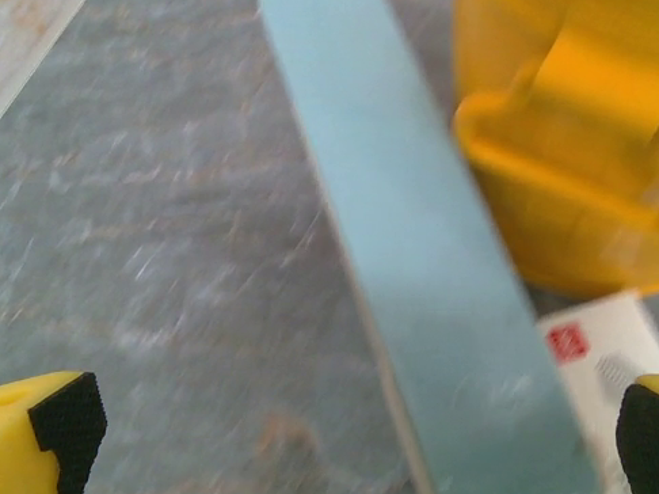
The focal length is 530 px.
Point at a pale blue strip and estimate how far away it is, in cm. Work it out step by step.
Position in the image: (402, 270)
Opposite edges: (349, 269), (491, 221)
Apparent size = √((491 − 349)² + (269 − 221)²) = 150 px
Real size ≈ 3.2 cm
Distance = focal length × real size / apparent size = 530 × 3.2 / 150 = 11.3 cm
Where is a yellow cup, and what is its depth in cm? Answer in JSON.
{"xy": [605, 135], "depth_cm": 8.6}
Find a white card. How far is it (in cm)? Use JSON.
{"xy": [605, 345], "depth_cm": 13.7}
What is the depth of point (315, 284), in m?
0.174
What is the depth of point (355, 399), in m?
0.156
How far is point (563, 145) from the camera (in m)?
0.095
